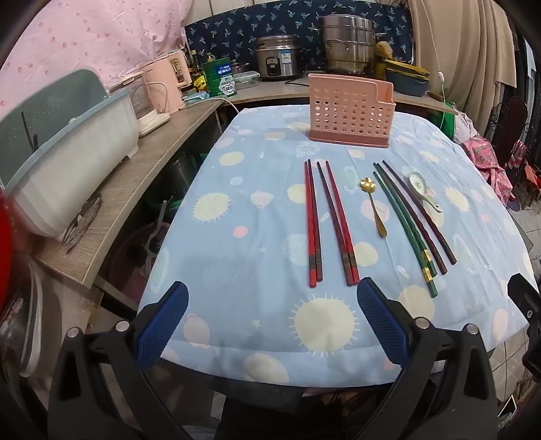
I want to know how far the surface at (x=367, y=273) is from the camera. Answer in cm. 21.8 centimetres.
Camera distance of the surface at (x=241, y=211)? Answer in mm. 309 millimetres.
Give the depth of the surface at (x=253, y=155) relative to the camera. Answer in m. 0.410 metres.
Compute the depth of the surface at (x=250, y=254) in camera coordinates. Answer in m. 0.256 metres.
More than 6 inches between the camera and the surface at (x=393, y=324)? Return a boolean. False
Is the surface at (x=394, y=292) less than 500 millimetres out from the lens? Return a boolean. True
